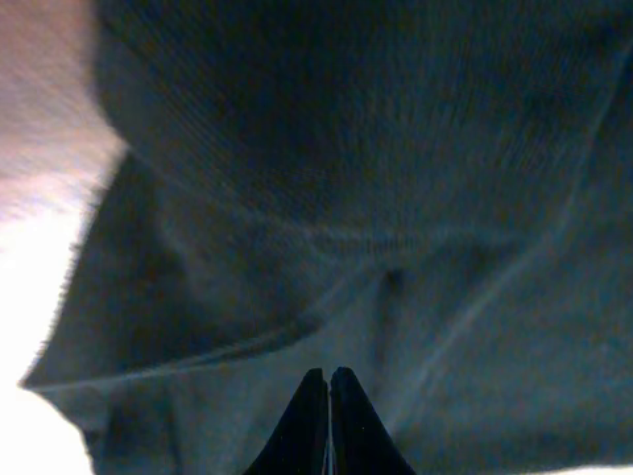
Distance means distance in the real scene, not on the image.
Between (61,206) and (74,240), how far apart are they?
0.010 meters

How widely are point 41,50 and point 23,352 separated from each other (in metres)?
0.094

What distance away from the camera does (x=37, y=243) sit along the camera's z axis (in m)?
0.113

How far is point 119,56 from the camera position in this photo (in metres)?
0.089

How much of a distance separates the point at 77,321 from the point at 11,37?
0.078 meters

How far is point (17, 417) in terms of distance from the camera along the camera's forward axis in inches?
5.99

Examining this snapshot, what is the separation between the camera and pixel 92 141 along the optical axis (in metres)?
0.099

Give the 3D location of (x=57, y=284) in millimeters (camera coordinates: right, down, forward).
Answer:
(-72, 13, 121)

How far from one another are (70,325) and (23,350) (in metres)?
0.020

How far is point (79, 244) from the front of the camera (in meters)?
0.114

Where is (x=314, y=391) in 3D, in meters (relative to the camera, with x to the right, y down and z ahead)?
(0.000, 0.029, 0.080)

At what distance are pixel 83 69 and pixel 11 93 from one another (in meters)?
0.017

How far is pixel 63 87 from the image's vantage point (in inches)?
3.65

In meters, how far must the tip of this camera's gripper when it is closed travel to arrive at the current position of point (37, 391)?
0.109

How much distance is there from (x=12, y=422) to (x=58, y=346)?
0.153 ft

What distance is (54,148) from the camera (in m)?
0.100

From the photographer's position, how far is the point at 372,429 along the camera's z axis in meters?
0.065

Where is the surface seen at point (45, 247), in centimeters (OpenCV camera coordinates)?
(-7.1, 0.3, 11.4)

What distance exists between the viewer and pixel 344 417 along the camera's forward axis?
69 mm
